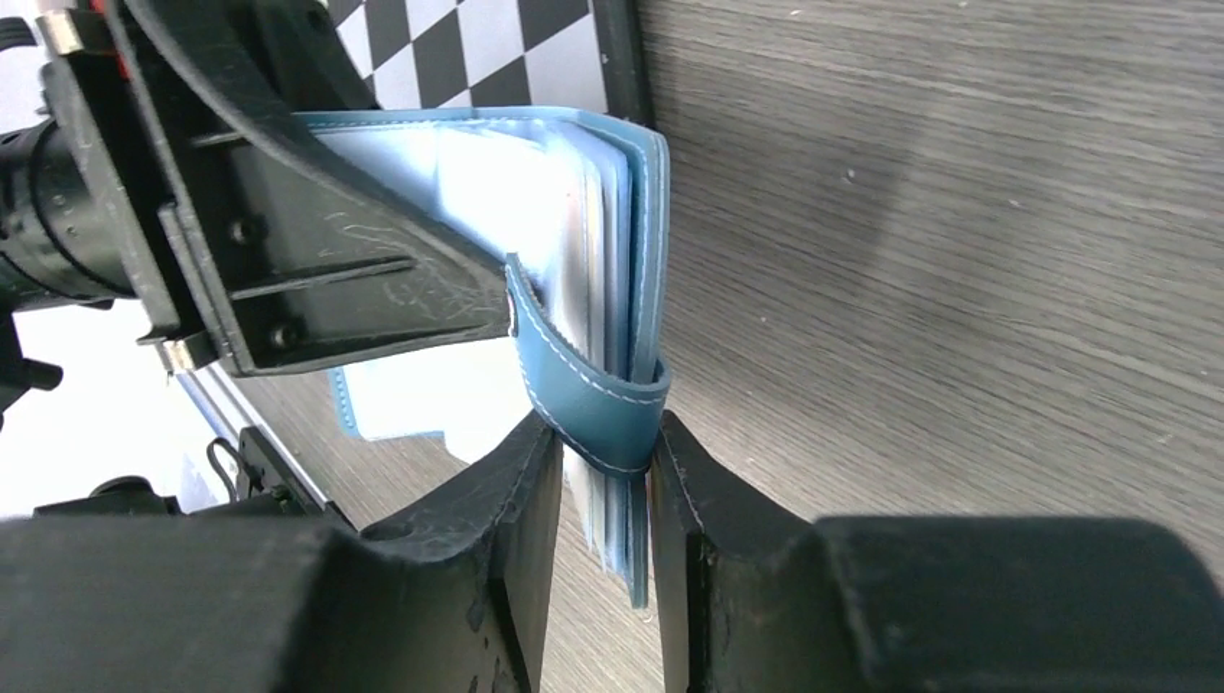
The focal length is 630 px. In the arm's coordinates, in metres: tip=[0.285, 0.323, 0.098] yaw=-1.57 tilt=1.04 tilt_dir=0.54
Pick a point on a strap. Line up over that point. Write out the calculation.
Strap: pixel (601, 410)
Spot straight below the gripper: (767, 388)
Offset right in the image ≈ 0.021 m (measured parallel to the ground, though from here the point appears left of the landing spot)
Offset up in the image ≈ 0.006 m (measured parallel to the ground, though from here the point appears below the landing spot)
Image right, in the arm's axes = (cos(yaw), sin(yaw)) = (cos(-1.57), sin(-1.57)) = (0.001, -1.000)
Image up, in the arm's axes = (-sin(yaw), cos(yaw)) = (1.000, 0.001)
Move = offset right · image right + offset up · image up = 0.021 · (0.001, -1.000) + 0.006 · (1.000, 0.001) = (0.006, -0.021) m
Goal = tip + move = (0.285, 0.323) + (0.006, -0.021) = (0.291, 0.302) m
Distance to move = √(0.006² + (-0.021)²) = 0.022 m
Already lined up (within 0.02 m)? 0.022 ≥ 0.02, so no
